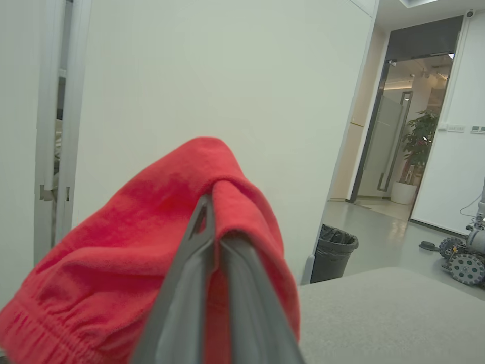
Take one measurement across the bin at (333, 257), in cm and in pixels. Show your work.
Real size ≈ 15.5 cm
Opposite edges: (315, 253), (347, 261)
Size in pixels = √((347 − 315)² + (261 − 253)²) = 33 px
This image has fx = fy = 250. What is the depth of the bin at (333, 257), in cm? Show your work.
Distance from the camera = focal length × real size ÷ size in pixels = 250 × 15.5 ÷ 33 = 117.4 cm
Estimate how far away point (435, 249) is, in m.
2.208
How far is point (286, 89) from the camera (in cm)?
82.4
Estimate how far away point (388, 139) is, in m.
3.816
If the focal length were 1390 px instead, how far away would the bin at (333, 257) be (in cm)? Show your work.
Distance from the camera = focal length × real size ÷ size in pixels = 1390 × 15.5 ÷ 33 = 652.9 cm
